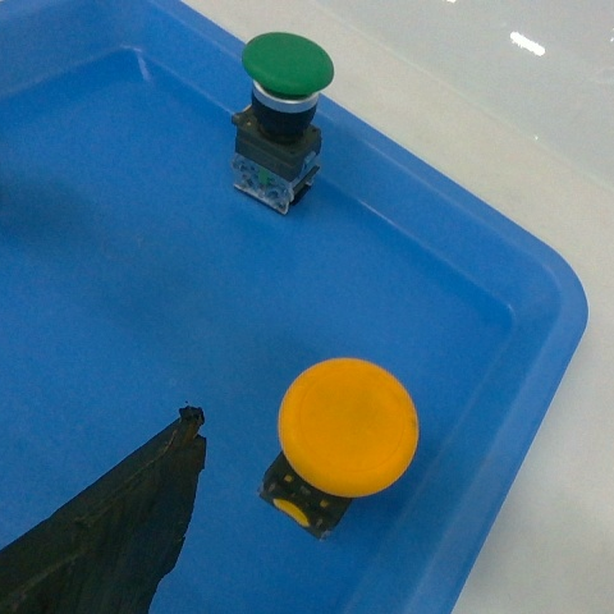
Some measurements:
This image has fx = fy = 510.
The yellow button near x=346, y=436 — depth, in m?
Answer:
0.135 m, roughly.
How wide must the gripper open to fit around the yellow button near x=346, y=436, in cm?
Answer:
Around 3.8 cm, I'd say.
